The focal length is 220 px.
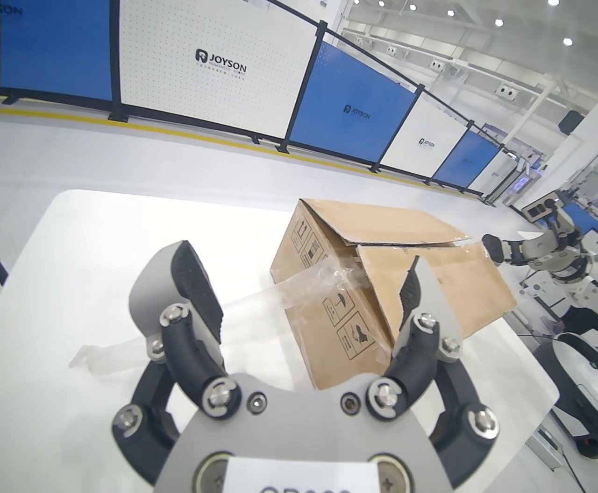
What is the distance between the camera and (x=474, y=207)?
13.389 feet

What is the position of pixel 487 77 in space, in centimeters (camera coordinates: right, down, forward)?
(421.7, -392.4, 472.4)

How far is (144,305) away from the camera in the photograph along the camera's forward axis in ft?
0.25

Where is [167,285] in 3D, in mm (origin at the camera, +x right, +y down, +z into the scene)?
(-49, 14, 79)

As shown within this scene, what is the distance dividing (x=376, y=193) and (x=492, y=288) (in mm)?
2537

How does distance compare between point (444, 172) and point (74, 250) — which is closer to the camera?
point (74, 250)

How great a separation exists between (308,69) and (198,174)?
1.43 m

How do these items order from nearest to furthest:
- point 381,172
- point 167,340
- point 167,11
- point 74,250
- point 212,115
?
1. point 167,340
2. point 74,250
3. point 167,11
4. point 212,115
5. point 381,172

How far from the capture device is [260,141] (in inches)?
95.29

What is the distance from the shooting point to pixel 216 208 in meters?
0.48

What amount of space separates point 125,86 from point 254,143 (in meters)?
1.14

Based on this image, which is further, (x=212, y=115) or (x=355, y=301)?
(x=212, y=115)

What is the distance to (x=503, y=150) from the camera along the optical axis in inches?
149.37

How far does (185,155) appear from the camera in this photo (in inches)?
67.58

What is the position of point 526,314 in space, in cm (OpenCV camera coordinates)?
(199.0, 61.6, 187.2)

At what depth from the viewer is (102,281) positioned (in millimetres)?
288

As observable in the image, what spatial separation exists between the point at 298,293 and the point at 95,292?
0.27 metres

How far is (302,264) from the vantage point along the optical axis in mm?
305

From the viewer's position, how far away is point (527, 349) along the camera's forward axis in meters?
0.53

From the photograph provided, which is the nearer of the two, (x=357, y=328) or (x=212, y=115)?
(x=357, y=328)

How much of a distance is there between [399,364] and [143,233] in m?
0.43

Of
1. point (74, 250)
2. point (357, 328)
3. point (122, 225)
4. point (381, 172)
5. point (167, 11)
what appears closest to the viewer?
point (357, 328)

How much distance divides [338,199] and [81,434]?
217.7 centimetres
